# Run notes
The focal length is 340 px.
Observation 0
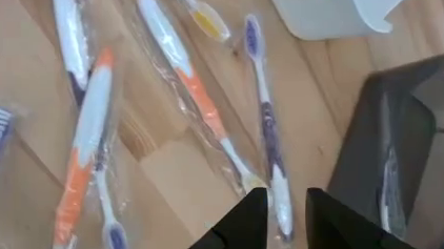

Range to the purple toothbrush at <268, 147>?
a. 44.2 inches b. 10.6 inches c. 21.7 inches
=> b. 10.6 inches
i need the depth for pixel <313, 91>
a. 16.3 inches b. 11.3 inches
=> b. 11.3 inches
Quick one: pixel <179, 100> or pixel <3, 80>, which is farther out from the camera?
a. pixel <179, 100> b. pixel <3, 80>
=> a. pixel <179, 100>
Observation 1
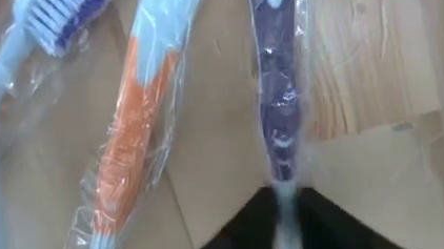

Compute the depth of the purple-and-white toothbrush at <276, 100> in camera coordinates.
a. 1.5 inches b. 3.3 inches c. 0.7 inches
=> b. 3.3 inches
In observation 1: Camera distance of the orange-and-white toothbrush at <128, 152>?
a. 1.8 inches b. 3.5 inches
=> b. 3.5 inches
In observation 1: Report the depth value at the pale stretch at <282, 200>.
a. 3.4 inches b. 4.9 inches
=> a. 3.4 inches
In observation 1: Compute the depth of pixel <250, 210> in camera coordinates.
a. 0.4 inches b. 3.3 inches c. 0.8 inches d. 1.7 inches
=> b. 3.3 inches
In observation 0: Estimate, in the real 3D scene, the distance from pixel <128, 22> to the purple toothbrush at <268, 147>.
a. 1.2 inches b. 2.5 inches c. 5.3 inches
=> c. 5.3 inches
